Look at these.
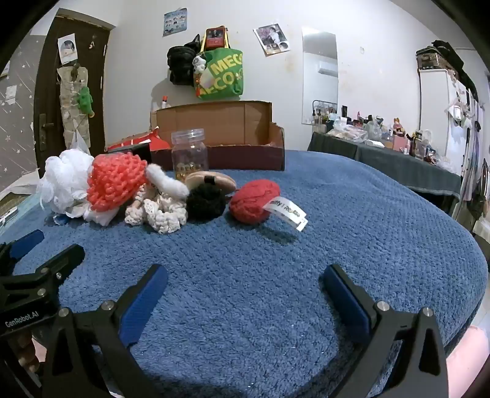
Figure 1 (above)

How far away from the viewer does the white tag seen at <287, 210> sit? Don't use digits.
Thirteen centimetres
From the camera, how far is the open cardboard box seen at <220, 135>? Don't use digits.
Fifty-two centimetres
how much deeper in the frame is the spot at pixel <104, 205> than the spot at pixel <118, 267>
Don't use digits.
Three centimetres
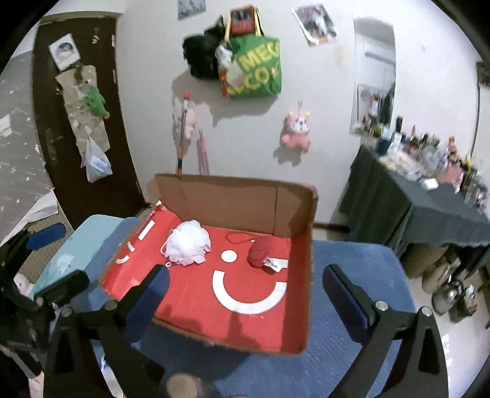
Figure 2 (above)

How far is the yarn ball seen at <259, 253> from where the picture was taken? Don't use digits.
Thirty-five centimetres
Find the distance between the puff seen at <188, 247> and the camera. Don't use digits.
Thirty-three centimetres
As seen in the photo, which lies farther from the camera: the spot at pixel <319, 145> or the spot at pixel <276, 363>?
The spot at pixel <319, 145>
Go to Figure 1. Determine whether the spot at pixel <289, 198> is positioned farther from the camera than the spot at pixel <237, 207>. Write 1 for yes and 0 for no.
1
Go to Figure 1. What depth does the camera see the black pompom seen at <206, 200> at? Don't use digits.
Fifteen centimetres
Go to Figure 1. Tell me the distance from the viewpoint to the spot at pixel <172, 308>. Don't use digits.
Eight centimetres
